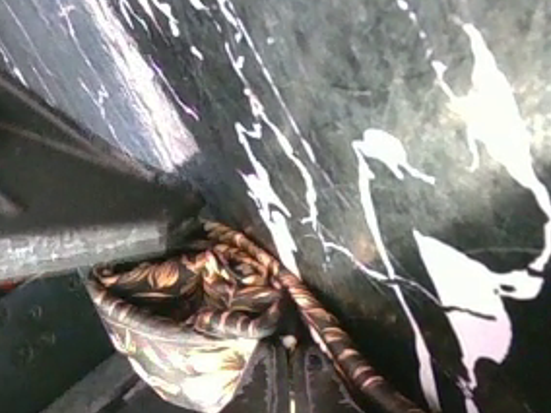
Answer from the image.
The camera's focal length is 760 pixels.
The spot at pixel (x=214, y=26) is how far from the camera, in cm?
Roughly 10.0 centimetres
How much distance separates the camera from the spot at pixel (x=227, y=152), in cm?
Roughly 12.6 centimetres
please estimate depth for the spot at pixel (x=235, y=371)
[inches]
Roughly 5.8 inches
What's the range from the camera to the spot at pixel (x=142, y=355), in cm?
Roughly 15.7 centimetres
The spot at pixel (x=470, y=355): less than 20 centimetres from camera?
Yes
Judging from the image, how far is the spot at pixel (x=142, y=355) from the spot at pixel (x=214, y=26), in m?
Roughly 0.081 metres
